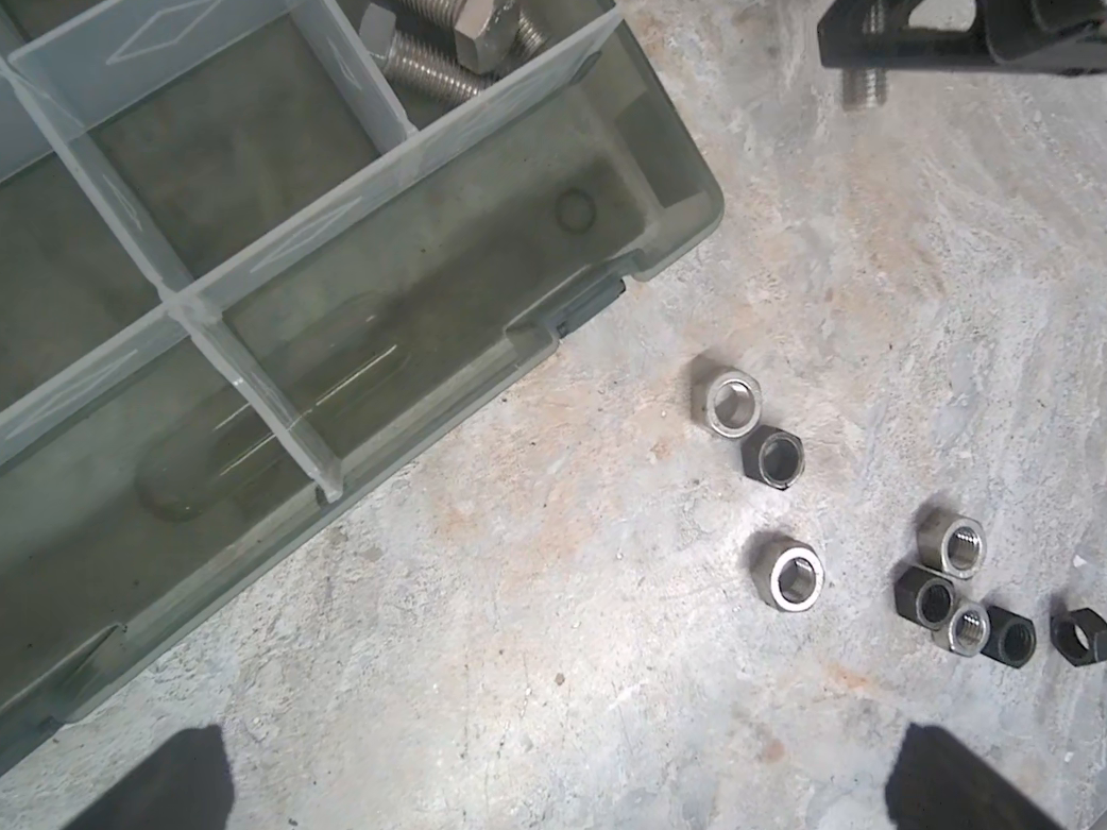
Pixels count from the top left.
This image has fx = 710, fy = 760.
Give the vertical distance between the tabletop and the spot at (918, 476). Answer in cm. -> 0.0 cm
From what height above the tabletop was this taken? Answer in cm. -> 25.3 cm
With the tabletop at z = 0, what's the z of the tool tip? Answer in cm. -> 16.2 cm
